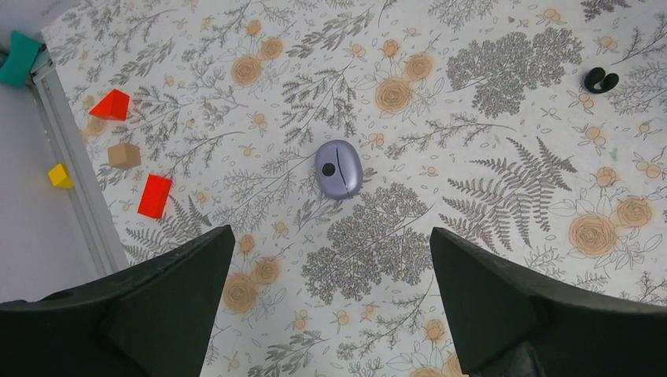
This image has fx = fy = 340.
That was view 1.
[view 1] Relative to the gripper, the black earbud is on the right.
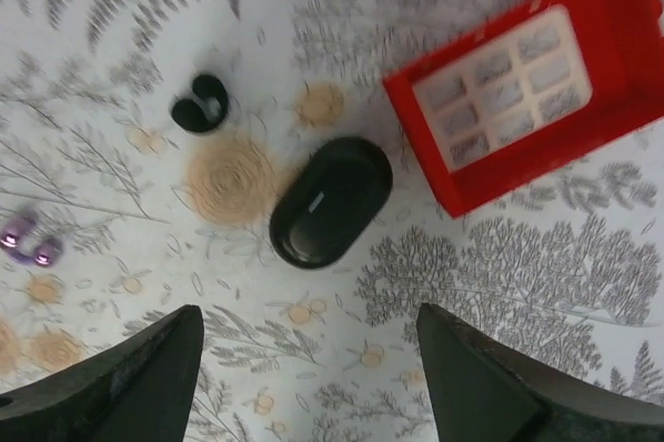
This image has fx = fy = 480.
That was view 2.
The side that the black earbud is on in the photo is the left.
